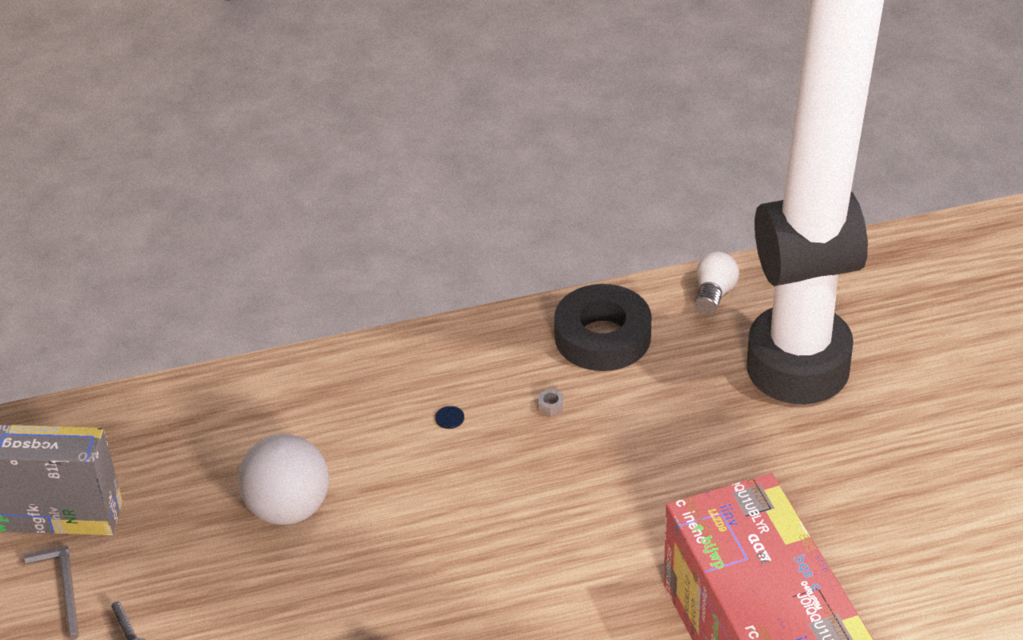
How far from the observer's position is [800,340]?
51.12 inches

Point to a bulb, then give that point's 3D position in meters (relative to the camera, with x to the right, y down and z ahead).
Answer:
[714,281], at (0.140, -0.027, 1.379)

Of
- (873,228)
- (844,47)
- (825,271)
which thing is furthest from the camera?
(873,228)

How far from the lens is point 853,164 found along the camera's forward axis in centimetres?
120.0

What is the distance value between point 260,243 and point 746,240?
584 mm

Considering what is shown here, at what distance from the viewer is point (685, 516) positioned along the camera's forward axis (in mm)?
1158

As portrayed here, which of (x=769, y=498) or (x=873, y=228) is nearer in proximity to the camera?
(x=769, y=498)

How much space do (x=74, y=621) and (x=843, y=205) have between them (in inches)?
20.86

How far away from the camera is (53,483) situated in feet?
4.037

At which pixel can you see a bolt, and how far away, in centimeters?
[124, 622], 120.0 centimeters

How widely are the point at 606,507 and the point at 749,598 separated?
17.2 cm

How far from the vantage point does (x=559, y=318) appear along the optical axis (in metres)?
1.364

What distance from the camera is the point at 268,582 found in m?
1.231

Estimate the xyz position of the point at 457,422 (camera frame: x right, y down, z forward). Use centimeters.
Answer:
(-3.6, 6.7, 132.0)

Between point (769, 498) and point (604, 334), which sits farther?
point (604, 334)

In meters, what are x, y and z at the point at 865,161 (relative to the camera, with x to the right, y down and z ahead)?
(0.441, -0.198, 2.493)

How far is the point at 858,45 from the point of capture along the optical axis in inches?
43.90

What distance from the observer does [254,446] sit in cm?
124.5

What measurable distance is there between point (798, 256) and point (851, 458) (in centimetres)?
14.4
